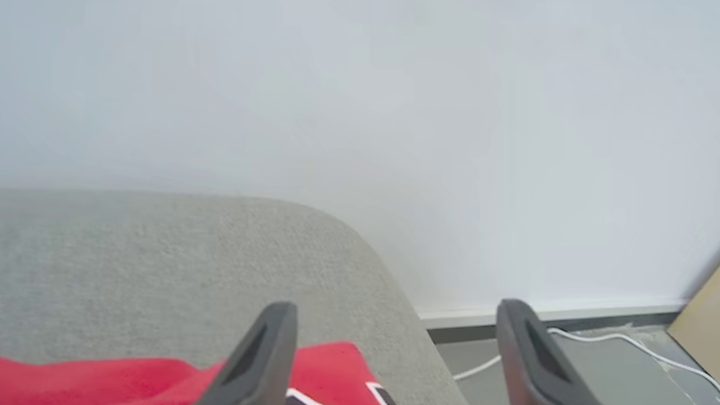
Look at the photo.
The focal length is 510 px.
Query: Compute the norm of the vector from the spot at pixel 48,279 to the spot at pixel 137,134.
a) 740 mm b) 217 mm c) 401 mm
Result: b
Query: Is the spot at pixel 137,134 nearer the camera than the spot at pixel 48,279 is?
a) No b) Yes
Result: a
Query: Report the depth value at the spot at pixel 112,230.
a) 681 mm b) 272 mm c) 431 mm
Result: b
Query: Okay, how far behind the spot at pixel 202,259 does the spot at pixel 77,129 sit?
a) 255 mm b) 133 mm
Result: b
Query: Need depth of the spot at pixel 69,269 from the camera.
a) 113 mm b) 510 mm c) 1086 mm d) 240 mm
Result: d
